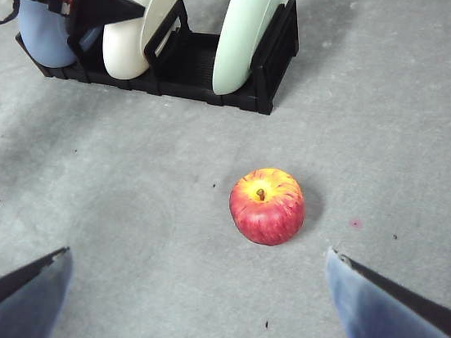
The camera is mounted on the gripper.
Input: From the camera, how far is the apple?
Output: Approx. 0.337m
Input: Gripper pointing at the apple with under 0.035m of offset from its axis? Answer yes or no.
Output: No
